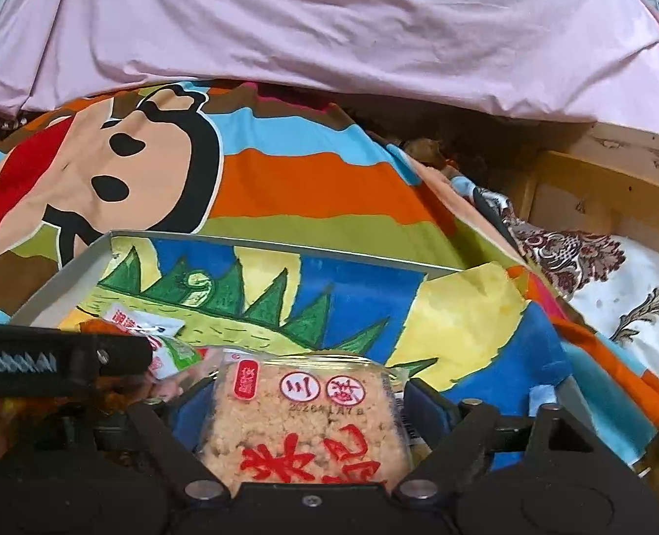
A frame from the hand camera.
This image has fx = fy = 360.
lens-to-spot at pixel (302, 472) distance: 9.0 cm
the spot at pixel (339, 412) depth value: 11.0 cm
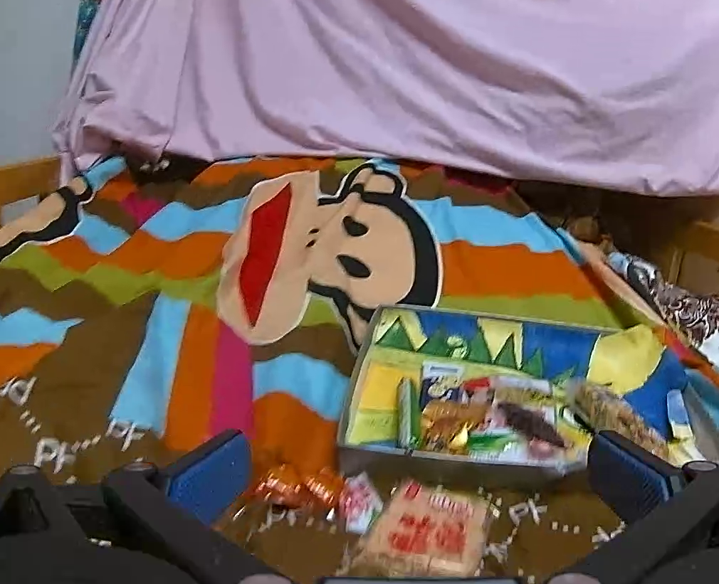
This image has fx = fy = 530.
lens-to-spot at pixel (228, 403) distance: 45.9 cm
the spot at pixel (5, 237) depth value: 56.3 cm
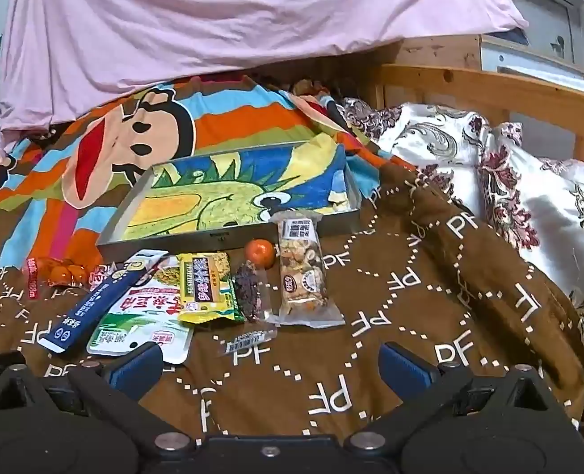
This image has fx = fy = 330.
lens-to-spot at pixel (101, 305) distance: 28.0 cm
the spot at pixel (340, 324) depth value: 25.5 cm
